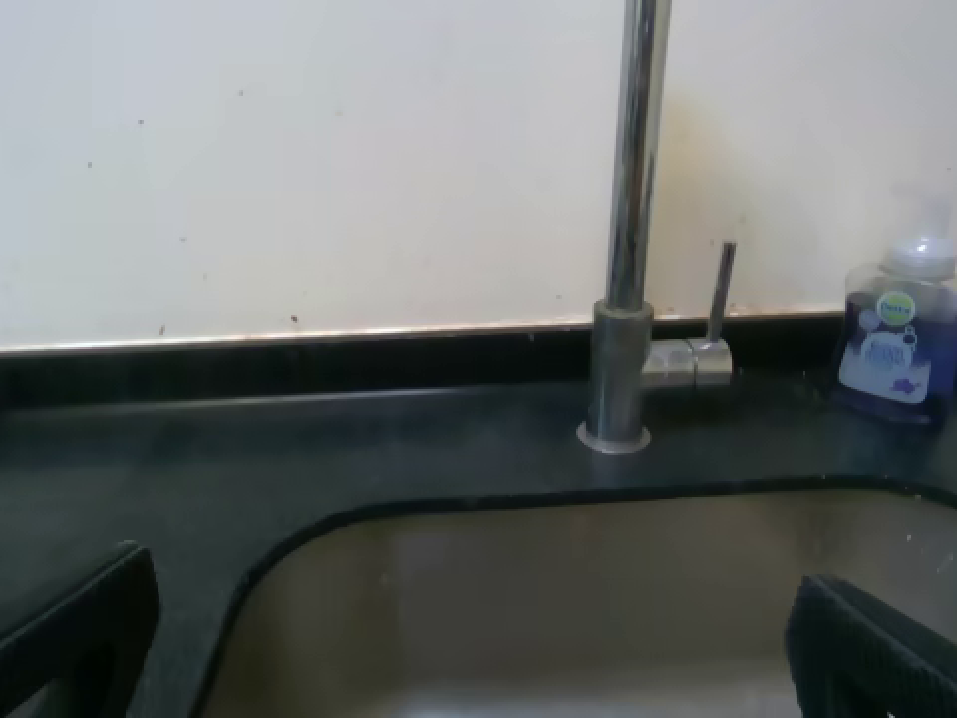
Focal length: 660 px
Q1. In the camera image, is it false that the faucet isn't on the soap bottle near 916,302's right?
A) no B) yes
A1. A

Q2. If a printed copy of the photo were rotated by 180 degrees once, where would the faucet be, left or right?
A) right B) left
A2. B

